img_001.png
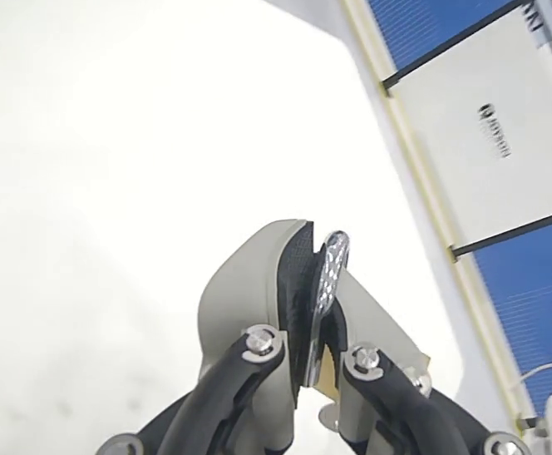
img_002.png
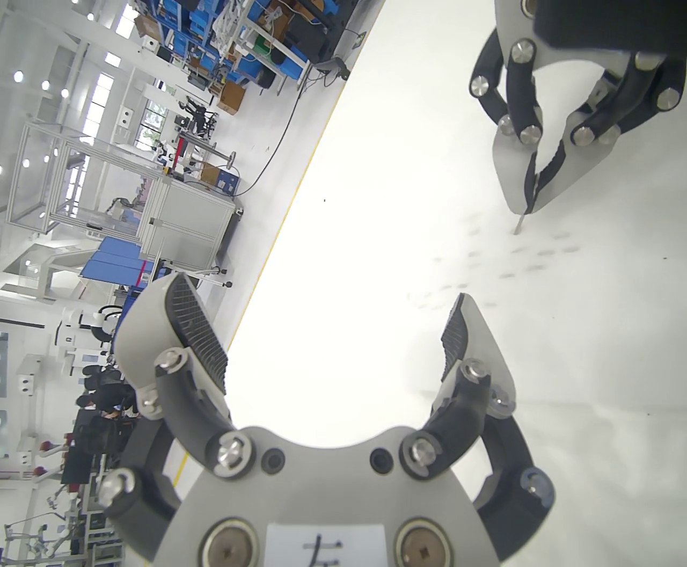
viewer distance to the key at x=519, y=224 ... 18.3cm
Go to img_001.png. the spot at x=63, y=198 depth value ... 23.4cm
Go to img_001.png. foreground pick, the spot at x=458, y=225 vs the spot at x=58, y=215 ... the spot at x=58, y=215
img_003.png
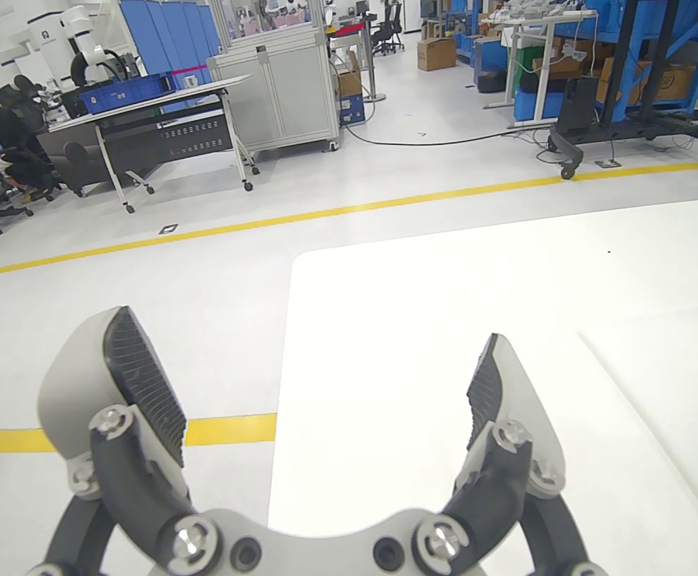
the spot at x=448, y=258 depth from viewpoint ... 49.0cm
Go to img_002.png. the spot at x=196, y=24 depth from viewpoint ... 382.4cm
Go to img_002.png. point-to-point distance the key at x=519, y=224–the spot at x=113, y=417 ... 590.3cm
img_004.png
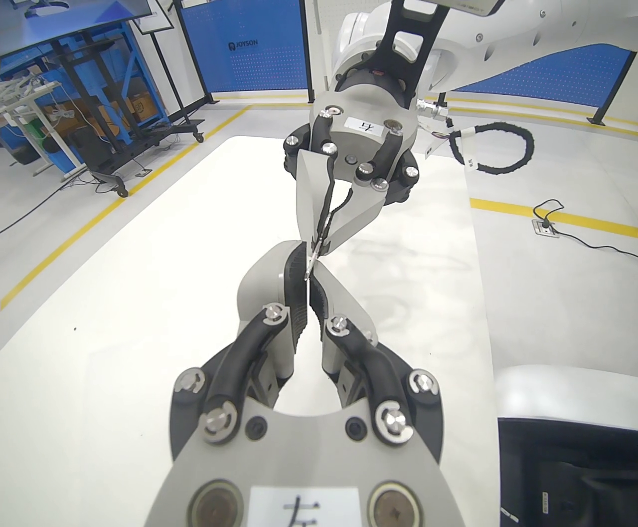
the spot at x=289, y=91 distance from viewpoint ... 290.2cm
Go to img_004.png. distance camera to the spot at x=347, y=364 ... 8.8cm
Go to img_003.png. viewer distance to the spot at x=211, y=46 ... 780.4cm
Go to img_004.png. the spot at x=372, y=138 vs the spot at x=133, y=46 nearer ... the spot at x=372, y=138
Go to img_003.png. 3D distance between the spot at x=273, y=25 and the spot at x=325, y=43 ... 51.3cm
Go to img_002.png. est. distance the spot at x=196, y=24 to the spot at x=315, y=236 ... 584.1cm
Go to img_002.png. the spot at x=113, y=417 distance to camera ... 404.9cm
